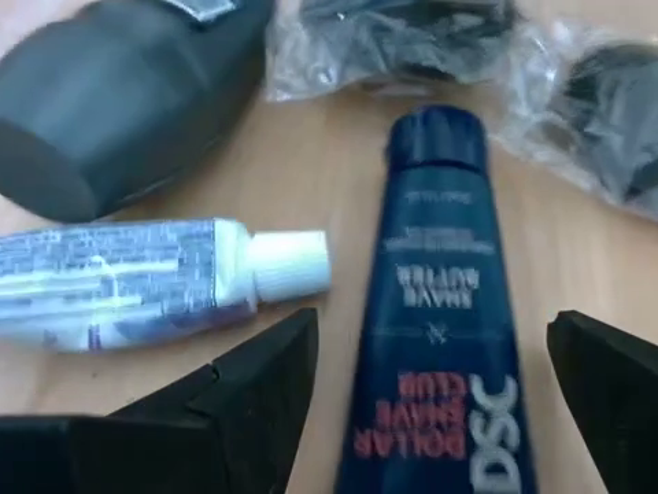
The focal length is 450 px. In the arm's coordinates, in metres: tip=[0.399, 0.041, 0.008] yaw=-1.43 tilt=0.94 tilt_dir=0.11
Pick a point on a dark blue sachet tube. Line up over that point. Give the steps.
Dark blue sachet tube: at (436, 275)
Going straight down, the gripper lands at: (432, 328)
Error right in the image: about 0.000 m
Error up in the image: about 0.007 m
Image right, in the arm's axes = (cos(yaw), sin(yaw)) = (cos(-1.43), sin(-1.43)) = (0.140, -0.990)
Image up, in the arm's axes = (-sin(yaw), cos(yaw)) = (0.990, 0.140)
Move = error right * image right + error up * image up = 0.000 * (0.140, -0.990) + 0.007 * (0.990, 0.140) = (0.007, 0.001) m
Target = tip + move = (0.399, 0.041) + (0.007, 0.001) = (0.406, 0.042) m
Length of the move = sqrt(0.007^2 + 0.001^2) = 0.007 m
Lined up before the move (within 0.02 m)? 0.007 < 0.02, so yes
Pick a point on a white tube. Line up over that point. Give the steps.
White tube: at (128, 280)
Going straight down, the gripper lands at: (432, 328)
Error right in the image: about -0.070 m
Error up in the image: about 0.005 m
Image right, in the arm's axes = (cos(yaw), sin(yaw)) = (cos(-1.43), sin(-1.43)) = (0.140, -0.990)
Image up, in the arm's axes = (-sin(yaw), cos(yaw)) = (0.990, 0.140)
Move = error right * image right + error up * image up = -0.070 * (0.140, -0.990) + 0.005 * (0.990, 0.140) = (-0.005, 0.070) m
Target = tip + move = (0.399, 0.041) + (-0.005, 0.070) = (0.394, 0.111) m
Length of the move = sqrt((-0.005)^2 + 0.070^2) = 0.070 m
Lined up before the move (within 0.02 m)? 0.070 >= 0.02, so no
